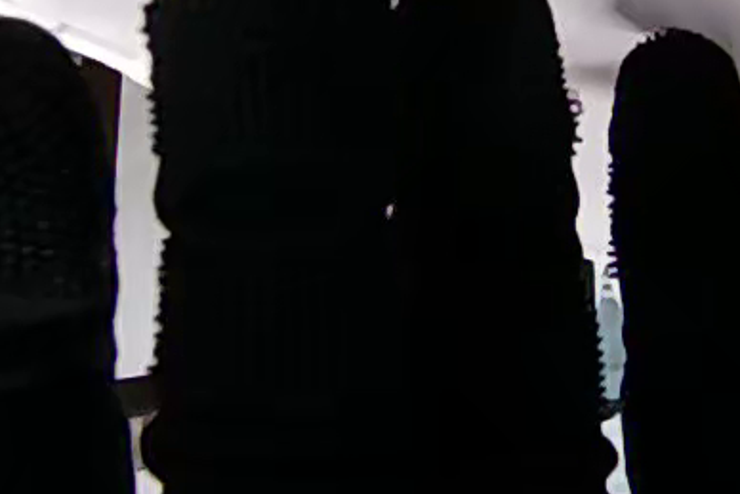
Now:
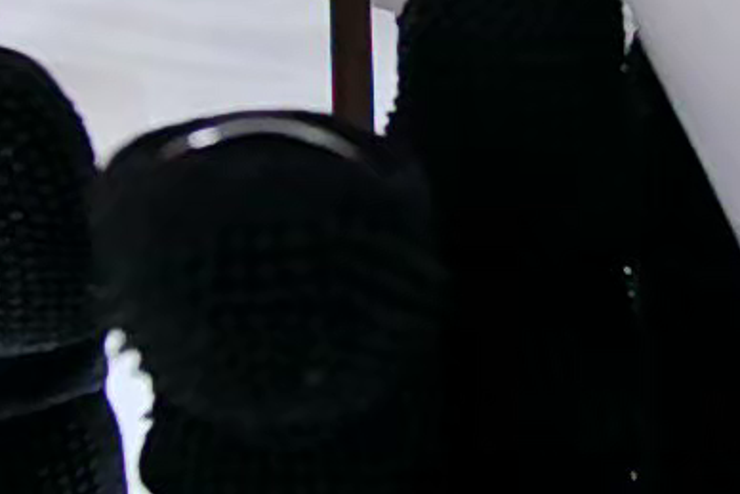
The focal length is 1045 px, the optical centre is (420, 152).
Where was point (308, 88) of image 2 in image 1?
hidden
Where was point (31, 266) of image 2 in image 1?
on the gripper
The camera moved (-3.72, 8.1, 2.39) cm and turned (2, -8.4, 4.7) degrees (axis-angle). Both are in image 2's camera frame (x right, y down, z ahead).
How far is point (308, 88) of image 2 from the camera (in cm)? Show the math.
Same point in image 1: hidden, so can't triangulate
Depth by eye ≈ 62.9 cm
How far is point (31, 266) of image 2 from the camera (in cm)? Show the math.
Same point in image 1: it moves with the camera, so can't triangulate
Depth by eye ≈ 9.5 cm
